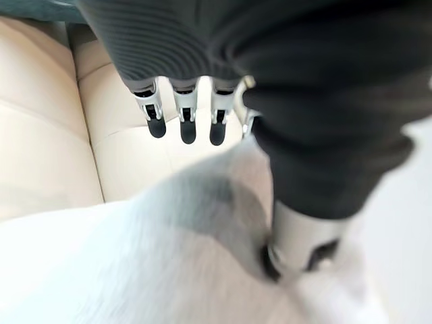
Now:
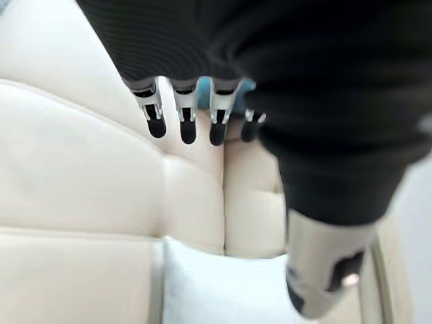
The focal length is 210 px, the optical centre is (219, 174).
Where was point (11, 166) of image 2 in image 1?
out of view
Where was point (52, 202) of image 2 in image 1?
out of view
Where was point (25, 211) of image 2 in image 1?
out of view
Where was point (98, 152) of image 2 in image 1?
out of view
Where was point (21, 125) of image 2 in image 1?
out of view
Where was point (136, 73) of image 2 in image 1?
on the gripper
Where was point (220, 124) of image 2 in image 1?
on the gripper
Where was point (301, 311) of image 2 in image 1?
on the gripper
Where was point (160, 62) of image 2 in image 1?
on the gripper
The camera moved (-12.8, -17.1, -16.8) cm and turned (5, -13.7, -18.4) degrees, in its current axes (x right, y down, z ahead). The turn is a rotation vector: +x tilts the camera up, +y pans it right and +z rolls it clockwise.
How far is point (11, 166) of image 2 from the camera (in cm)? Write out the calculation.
Same point in image 1: out of view, so can't triangulate
Estimated depth ≈ 25.9 cm
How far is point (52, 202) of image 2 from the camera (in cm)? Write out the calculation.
Same point in image 1: out of view, so can't triangulate
Estimated depth ≈ 28.5 cm
